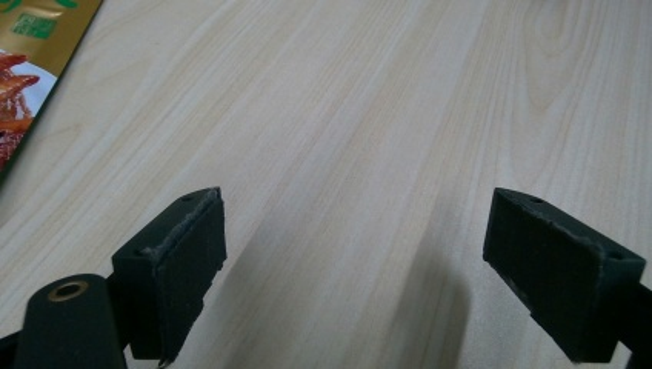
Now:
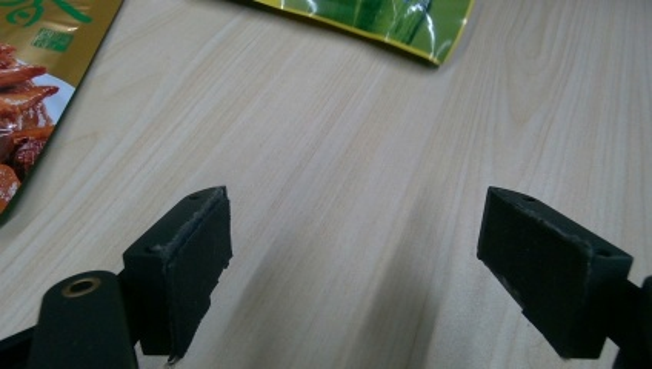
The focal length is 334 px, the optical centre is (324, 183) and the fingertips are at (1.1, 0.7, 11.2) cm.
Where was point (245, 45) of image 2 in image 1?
[240, 28]
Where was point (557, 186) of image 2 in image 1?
[583, 178]
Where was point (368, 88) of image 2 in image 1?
[373, 72]
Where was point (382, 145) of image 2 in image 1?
[389, 135]
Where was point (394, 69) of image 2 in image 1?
[401, 52]
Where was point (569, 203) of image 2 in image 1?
[597, 197]
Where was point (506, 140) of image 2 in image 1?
[525, 128]
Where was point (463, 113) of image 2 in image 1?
[478, 97]
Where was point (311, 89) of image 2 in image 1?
[311, 75]
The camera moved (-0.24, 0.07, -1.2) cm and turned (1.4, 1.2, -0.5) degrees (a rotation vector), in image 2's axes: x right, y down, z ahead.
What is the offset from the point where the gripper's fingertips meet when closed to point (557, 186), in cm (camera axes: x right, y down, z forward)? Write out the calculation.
Match in image 1: (583, 178)
Lens distortion: small
Corrected for the turn = (583, 178) rotated by (-1.4, -1.2, 0.5) degrees = (572, 188)
Shift in x = 572 - 557 = 15 px
Pixels from centre = 572 - 324 = 248 px
Depth = (focal length · move right - pixels from centre · move ahead) / shift = (334 · (-0.24) - 248 · (-1.2)) / 15 = (-80.16 - (-297.6)) / 15 = 217.44 / 15 = 14.5 cm
Right of the camera = (x - centre x) · depth / focal length = (557 - 324) · 14.5 / 334 = 10.1 cm
Down from the camera = (y - centre y) · depth / focal length = (186 - 183) · 14.5 / 334 = 0.1 cm
Offset = (right, down, depth) - fingertips = (10.1, 0.1, 14.5) - (1.1, 0.7, 11.2) = (9.0, -0.6, 3.3) cm
If I closed now, would that point be between the fingertips? no
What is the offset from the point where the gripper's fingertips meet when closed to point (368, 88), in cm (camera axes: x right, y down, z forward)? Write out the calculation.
Match in image 1: (373, 72)
Lens distortion: small
Corrected for the turn = (373, 72) rotated by (-1.4, -1.2, 0.5) degrees = (366, 82)
Shift in y = 82 - 88 = -6 px, too small to triangulate
Depth ≈ 16.7 cm
Right of the camera = (x - centre x) · depth / focal length = (368 - 324) · 16.7 / 334 = 2.2 cm
Down from the camera = (y - centre y) · depth / focal length = (88 - 183) · 16.7 / 334 = -4.8 cm
Offset = (right, down, depth) - fingertips = (2.2, -4.8, 16.7) - (1.1, 0.7, 11.2) = (1.1, -5.5, 5.5) cm
If I closed now, would that point be between the fingertips? no
